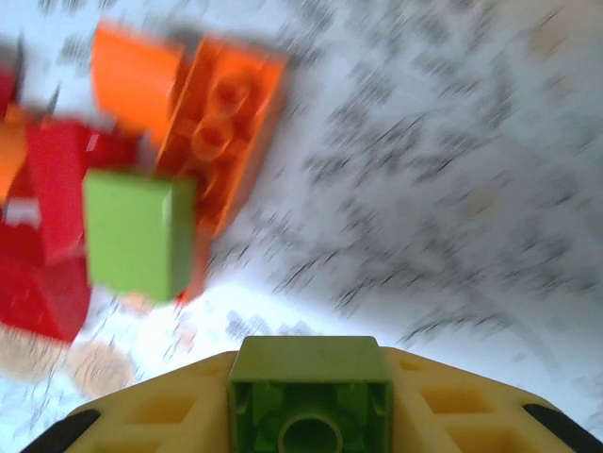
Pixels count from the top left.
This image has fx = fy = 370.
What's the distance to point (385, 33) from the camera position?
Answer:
14.6 centimeters
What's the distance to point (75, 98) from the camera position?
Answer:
15.7 centimeters
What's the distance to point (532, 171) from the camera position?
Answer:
14.3 centimeters
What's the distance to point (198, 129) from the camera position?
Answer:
12.9 centimeters
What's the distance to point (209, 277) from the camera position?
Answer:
15.5 centimeters
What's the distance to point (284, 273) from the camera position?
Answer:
15.2 centimeters
